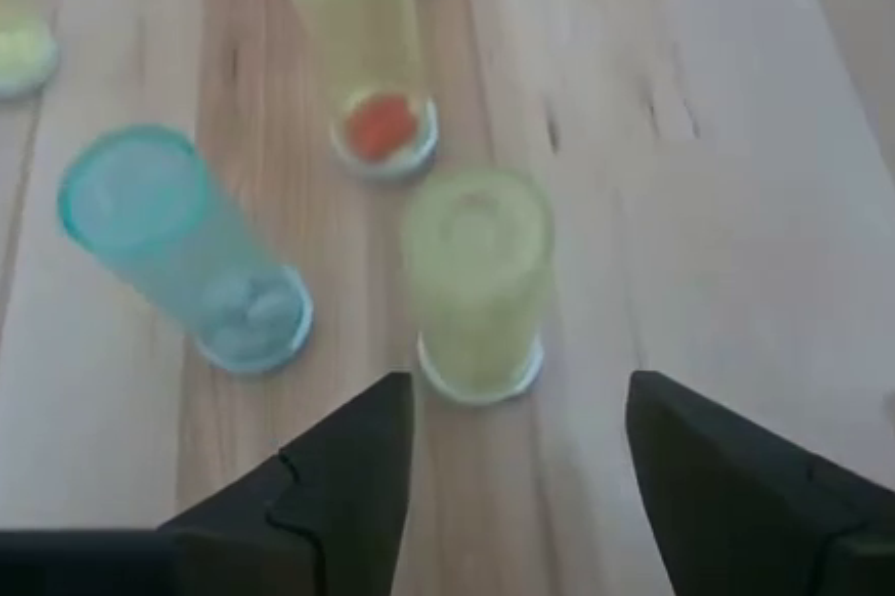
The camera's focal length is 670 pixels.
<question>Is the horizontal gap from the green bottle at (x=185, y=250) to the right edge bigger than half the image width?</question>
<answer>Yes</answer>
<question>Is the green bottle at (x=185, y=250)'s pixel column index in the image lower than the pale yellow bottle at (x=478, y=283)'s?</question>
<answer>Yes</answer>
